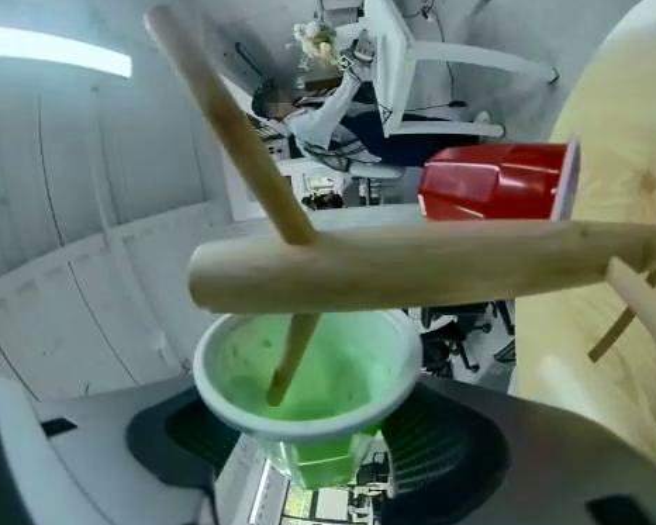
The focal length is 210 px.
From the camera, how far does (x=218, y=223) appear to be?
2722 mm

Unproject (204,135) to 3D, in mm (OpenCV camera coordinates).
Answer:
(-1568, -1659, 2267)

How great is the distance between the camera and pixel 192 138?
217.6 centimetres

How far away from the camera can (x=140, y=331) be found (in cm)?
151.2

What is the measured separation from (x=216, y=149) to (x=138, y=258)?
1.669m

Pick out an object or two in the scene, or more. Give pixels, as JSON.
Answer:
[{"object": "wooden mug tree", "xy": [428, 268]}, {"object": "red cup", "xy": [496, 180]}, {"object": "green cup", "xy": [310, 379]}]

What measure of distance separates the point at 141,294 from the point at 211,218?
4.732 ft

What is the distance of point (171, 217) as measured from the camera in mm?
1978

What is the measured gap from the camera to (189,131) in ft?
6.911

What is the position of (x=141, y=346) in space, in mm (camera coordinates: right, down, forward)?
(-1740, 800, 1502)

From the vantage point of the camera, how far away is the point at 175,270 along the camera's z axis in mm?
2060

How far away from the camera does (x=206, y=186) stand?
98.80 inches

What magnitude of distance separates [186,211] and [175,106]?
4.224 ft

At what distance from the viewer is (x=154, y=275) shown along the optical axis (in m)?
1.753
